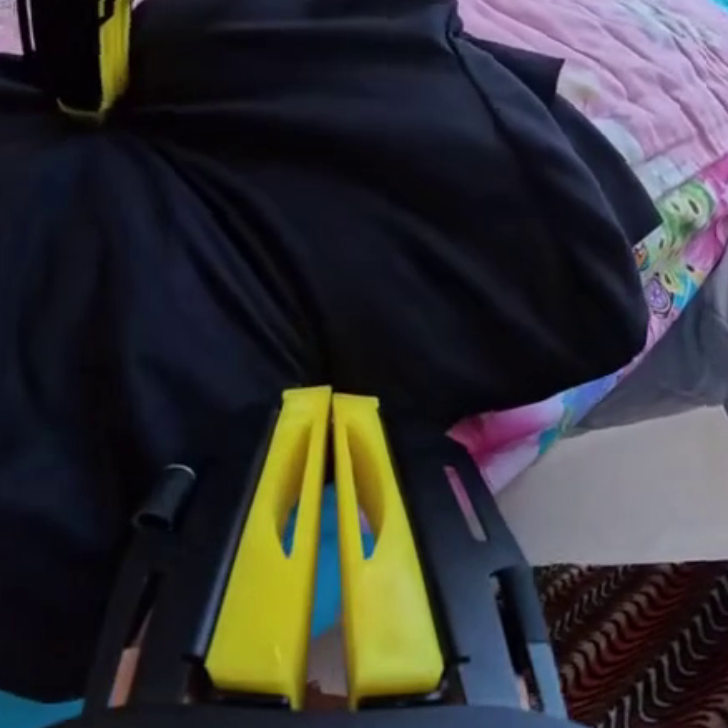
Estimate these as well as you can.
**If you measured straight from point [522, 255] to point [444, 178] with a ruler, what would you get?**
4.5 cm.

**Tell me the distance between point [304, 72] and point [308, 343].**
12.1 cm.

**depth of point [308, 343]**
17.2 cm.

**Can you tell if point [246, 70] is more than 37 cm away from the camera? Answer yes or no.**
No.

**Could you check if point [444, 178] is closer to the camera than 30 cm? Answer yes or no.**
Yes.

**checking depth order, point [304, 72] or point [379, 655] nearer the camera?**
Point [379, 655].

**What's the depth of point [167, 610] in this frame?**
6.3 cm.

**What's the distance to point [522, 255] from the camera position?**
18.4 cm.

